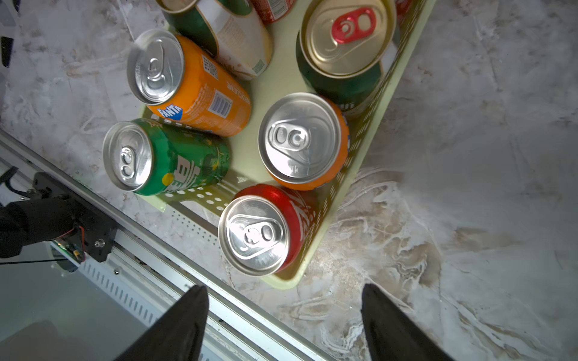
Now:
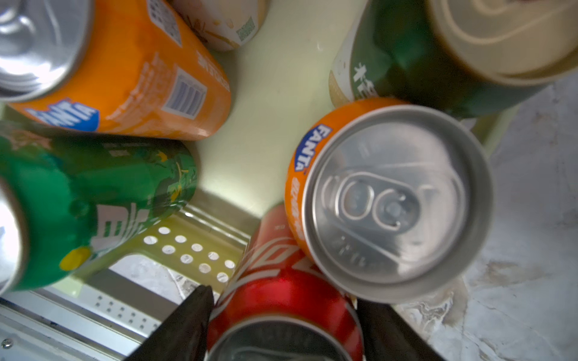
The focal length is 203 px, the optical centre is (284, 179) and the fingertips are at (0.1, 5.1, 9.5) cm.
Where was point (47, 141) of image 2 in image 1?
[161, 125]
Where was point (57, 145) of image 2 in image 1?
[164, 127]
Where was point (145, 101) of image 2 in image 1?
[200, 105]
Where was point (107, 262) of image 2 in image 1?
[178, 199]
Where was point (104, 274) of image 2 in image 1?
[177, 203]
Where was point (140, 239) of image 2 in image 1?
[195, 194]
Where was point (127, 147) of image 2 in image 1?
[192, 134]
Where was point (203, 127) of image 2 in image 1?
[232, 124]
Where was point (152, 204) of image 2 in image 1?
[201, 166]
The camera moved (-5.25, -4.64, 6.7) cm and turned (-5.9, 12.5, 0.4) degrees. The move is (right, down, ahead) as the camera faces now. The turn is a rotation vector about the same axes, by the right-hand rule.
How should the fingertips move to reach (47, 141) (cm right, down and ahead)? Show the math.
Match in image 1: (161, 125)
Lens distortion: small, but non-square pixels can throw off triangulation
Estimated depth ≈ 7.7 cm
Right of the camera ≈ -9.1 cm
Down from the camera ≈ -1.3 cm
From the fingertips = (right, down, depth) - fingertips = (-9.1, -1.3, 7.7) - (0.1, 5.1, 9.5) = (-9.2, -6.4, -1.8) cm
If I closed now, would that point be between the fingertips? no
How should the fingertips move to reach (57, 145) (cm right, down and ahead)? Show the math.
Match in image 1: (164, 127)
Lens distortion: small, but non-square pixels can throw off triangulation
Estimated depth ≈ 7.9 cm
Right of the camera = (x - centre x) · depth / focal length = (57 - 284) · 7.9 / 203 = -8.8 cm
Down from the camera = (y - centre y) · depth / focal length = (145 - 179) · 7.9 / 203 = -1.3 cm
From the fingertips = (right, down, depth) - fingertips = (-8.8, -1.3, 7.9) - (0.1, 5.1, 9.5) = (-8.9, -6.4, -1.6) cm
If I closed now, would that point be between the fingertips? no
